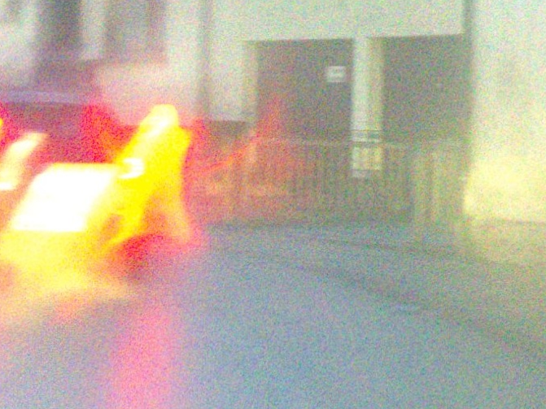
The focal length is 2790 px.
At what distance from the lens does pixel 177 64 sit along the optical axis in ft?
119

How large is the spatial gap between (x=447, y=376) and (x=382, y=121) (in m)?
18.2

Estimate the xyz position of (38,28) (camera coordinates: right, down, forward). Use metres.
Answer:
(-3.29, -2.45, 39.11)

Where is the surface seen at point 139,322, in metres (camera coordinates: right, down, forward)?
(-0.95, 0.83, 19.80)

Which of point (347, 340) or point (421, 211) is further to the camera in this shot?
point (421, 211)

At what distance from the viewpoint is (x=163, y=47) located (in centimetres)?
3630

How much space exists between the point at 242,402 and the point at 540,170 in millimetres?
9194

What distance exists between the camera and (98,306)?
19.7 metres

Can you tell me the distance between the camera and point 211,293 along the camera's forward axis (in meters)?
20.0

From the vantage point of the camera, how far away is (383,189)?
29.4m

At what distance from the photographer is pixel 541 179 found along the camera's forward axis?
22.3 m

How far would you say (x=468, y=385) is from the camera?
14.3 m

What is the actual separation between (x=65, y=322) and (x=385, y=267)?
305 cm

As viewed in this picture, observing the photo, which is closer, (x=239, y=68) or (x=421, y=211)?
(x=421, y=211)

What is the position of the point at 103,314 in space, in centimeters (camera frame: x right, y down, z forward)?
(-120, 77, 1977)

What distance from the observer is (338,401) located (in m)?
13.1

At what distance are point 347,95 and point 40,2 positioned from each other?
7.19m

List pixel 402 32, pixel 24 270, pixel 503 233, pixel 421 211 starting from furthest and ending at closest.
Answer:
pixel 402 32 > pixel 421 211 > pixel 503 233 > pixel 24 270

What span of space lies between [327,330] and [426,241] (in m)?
7.43

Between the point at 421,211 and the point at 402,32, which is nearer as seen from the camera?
the point at 421,211

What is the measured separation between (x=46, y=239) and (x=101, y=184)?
552mm

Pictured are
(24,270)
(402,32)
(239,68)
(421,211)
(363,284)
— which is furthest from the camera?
(239,68)

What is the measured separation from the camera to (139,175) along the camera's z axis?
65.3 feet
